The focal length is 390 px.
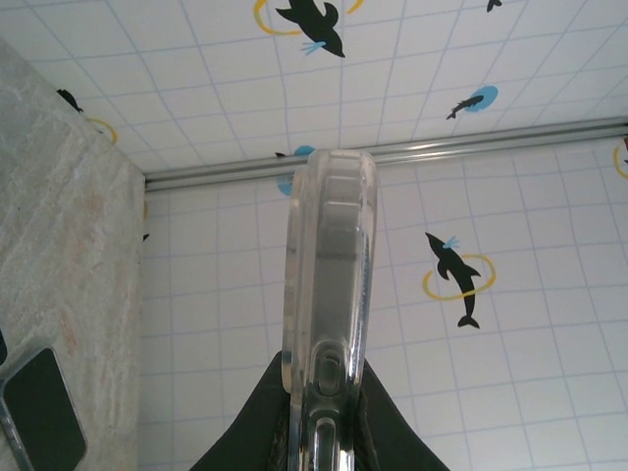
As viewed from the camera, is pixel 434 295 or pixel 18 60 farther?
pixel 434 295

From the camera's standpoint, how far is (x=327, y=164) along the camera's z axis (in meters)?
0.072

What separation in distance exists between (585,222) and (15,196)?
0.886 m

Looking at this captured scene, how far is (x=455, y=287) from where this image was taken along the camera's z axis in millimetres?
699

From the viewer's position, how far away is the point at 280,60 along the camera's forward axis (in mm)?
510

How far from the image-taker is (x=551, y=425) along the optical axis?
631 millimetres

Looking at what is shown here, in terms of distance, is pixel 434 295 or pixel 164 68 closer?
pixel 164 68

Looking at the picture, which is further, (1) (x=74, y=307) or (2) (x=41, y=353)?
(1) (x=74, y=307)

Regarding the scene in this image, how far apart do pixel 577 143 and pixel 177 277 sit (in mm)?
825

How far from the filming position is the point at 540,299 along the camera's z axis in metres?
0.686

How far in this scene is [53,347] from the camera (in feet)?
1.340

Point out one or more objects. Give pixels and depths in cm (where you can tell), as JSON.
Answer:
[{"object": "silver metal rail", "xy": [471, 147], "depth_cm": 74.4}, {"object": "white tiled wall", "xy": [549, 373], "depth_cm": 65.3}, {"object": "clear plastic phone case", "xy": [329, 295]}, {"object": "black flat rectangular phone", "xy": [44, 417], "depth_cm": 38.8}, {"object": "yellow ring", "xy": [456, 280]}]

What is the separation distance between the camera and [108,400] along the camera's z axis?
518mm

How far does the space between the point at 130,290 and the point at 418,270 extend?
49.8 cm

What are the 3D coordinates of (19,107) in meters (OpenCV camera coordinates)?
(-0.321, -0.142, 0.415)

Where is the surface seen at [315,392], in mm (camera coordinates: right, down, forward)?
(0, 28, 68)

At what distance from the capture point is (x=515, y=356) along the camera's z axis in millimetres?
663

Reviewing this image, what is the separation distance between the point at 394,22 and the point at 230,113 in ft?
0.911
